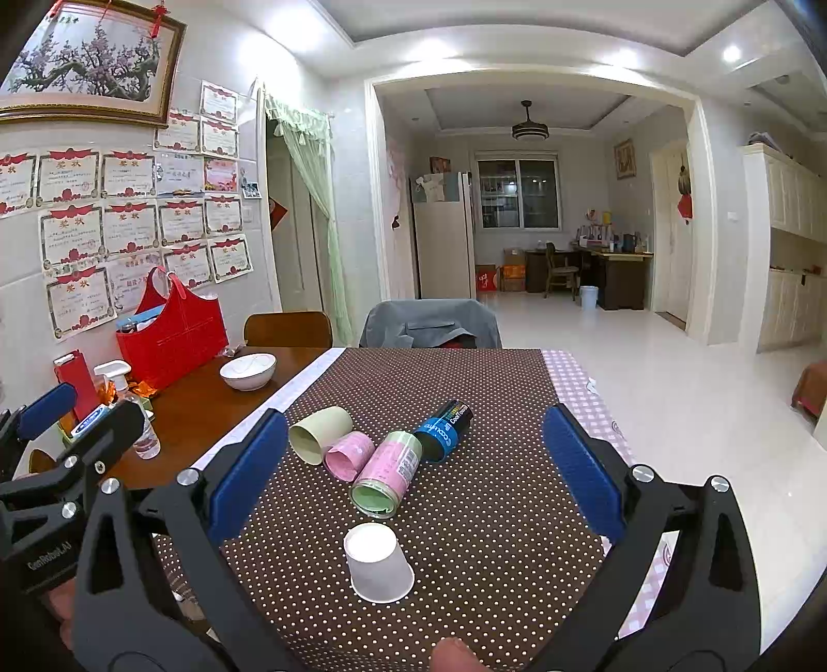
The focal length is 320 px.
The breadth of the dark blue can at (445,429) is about 6.5 cm.
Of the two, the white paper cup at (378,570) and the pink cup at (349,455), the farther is the pink cup.
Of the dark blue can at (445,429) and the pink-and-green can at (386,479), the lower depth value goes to the pink-and-green can.
